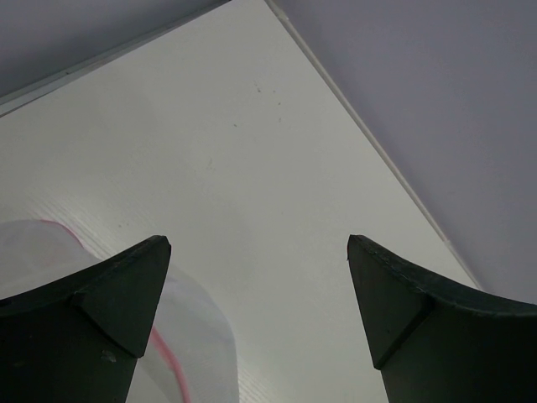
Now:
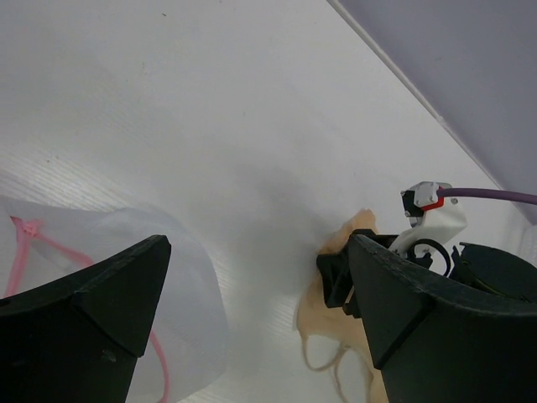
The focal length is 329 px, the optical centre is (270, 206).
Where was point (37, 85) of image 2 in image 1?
[128, 164]
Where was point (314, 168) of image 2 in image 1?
[333, 269]
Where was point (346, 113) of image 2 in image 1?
[366, 225]
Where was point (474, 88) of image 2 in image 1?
[479, 222]
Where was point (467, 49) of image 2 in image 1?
[475, 190]
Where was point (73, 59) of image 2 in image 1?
[160, 148]
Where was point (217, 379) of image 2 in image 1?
out of view
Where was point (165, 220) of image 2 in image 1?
[200, 294]
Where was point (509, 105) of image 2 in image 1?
[510, 243]
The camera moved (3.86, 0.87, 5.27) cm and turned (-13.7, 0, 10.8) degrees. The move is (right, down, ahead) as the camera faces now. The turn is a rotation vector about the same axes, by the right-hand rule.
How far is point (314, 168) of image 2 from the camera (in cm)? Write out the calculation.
Match in image 1: (333, 269)
Lens distortion: small
Without the rotation = (333, 269) rotated by (13.7, 0, -10.8) degrees = (335, 177)
Disparity in x = 335 − 314 = 21 px
Pixels from centre = 335 − 270 = 65 px
Depth = (focal length × move right − pixels from centre × move ahead) / disparity = (329 × 3.86 − 65 × 5.27) / 21 = (1269.94 − 342.55) / 21 = 927.39 / 21 = 44.2 cm
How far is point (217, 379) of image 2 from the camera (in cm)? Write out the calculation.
Match in image 1: out of view, so can't triangulate
Estimated depth ≈ 34.4 cm
